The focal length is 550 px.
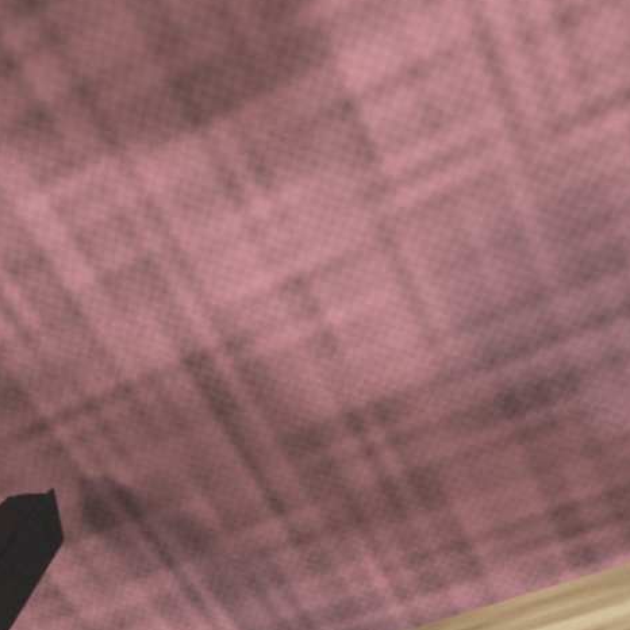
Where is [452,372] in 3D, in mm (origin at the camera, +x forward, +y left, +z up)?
(79, -20, -8)

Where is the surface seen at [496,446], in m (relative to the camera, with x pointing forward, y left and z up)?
(0.083, -0.027, -0.020)

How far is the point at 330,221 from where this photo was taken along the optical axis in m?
0.072

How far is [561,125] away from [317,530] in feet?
0.228

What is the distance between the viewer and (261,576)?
0.095 m

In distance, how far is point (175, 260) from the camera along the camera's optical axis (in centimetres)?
7.6

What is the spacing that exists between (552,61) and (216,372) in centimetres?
6.0

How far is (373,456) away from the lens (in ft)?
0.277

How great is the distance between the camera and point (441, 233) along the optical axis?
2.82 inches

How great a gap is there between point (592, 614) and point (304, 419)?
2.44 inches

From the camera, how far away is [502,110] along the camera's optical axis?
66mm

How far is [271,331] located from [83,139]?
0.035 m

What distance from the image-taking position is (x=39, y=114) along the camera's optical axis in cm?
7.0

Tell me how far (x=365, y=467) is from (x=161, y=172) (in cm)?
5.2

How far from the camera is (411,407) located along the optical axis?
8.1 cm

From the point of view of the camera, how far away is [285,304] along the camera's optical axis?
0.252 feet

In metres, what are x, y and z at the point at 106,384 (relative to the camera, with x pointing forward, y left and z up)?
(0.083, 0.031, -0.010)
